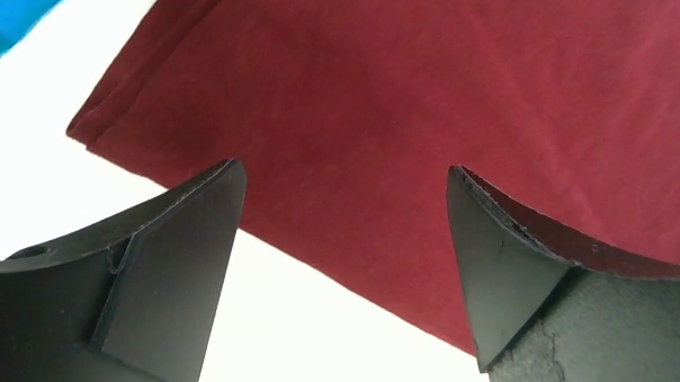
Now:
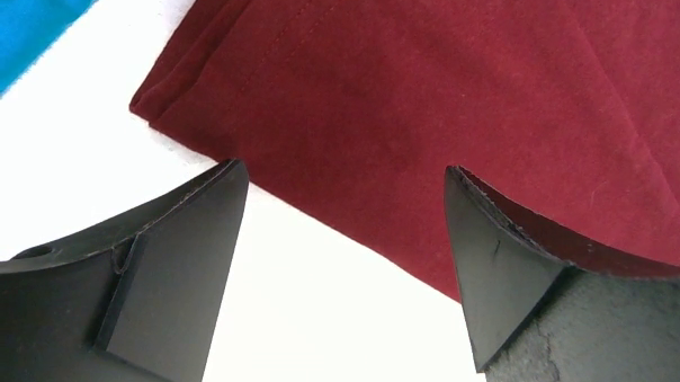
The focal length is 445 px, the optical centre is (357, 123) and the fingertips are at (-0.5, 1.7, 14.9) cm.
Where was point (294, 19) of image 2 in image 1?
[229, 51]
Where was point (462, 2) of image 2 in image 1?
[390, 39]
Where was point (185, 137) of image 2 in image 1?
[122, 160]
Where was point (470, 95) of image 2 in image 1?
[400, 122]
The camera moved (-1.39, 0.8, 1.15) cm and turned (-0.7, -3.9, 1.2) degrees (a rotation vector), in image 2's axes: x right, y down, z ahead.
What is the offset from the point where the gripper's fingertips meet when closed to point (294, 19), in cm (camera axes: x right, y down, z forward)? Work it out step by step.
Same point in image 1: (229, 51)
Lens distortion: small
Without the rotation = (229, 51) rotated by (0.7, 3.9, -1.2) degrees = (259, 49)
Parallax in x = 259 - 294 = -35 px
Pixels from centre = 259 - 357 = -98 px
Depth = (focal length × move right - pixels from centre × move ahead) / parallax = (445 × (-1.39) - (-98) × 1.15) / (-35) = (-618.55 - (-112.7)) / (-35) = -505.85 / (-35) = 14.5 cm
Right of the camera = (x - centre x) × depth / focal length = (294 - 357) × 14.5 / 445 = -2.1 cm
Down from the camera = (y - centre y) × depth / focal length = (19 - 123) × 14.5 / 445 = -3.4 cm
Offset = (right, down, depth) - fingertips = (-2.1, -3.4, 14.5) - (-0.5, 1.7, 14.9) = (-1.6, -5.1, -0.4) cm
If I closed now, would that point be between the fingertips? no
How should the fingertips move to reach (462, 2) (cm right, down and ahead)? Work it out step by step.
Same point in image 1: (390, 39)
Lens distortion: small
Without the rotation = (390, 39) rotated by (0.7, 3.9, -1.2) degrees = (419, 32)
Parallax in x = 419 - 462 = -43 px
Pixels from centre = 419 - 357 = 62 px
Depth = (focal length × move right - pixels from centre × move ahead) / parallax = (445 × (-1.39) - 62 × 1.15) / (-43) = (-618.55 - 71.3) / (-43) = -689.85 / (-43) = 16.0 cm
Right of the camera = (x - centre x) × depth / focal length = (462 - 357) × 16.0 / 445 = 3.8 cm
Down from the camera = (y - centre y) × depth / focal length = (2 - 123) × 16.0 / 445 = -4.4 cm
Offset = (right, down, depth) - fingertips = (3.8, -4.4, 16.0) - (-0.5, 1.7, 14.9) = (4.3, -6.1, 1.1) cm
If I closed now, would that point be between the fingertips? no
